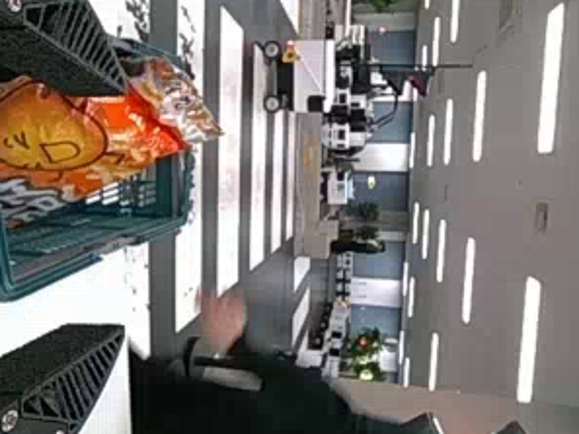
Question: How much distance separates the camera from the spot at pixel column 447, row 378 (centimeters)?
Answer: About 731.2 cm

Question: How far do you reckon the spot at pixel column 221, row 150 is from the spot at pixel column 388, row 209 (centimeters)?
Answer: About 1242.6 cm

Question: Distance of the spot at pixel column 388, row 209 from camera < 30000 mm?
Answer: Yes

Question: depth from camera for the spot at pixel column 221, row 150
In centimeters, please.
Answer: About 326.9 cm

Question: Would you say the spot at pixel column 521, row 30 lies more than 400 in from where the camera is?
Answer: No

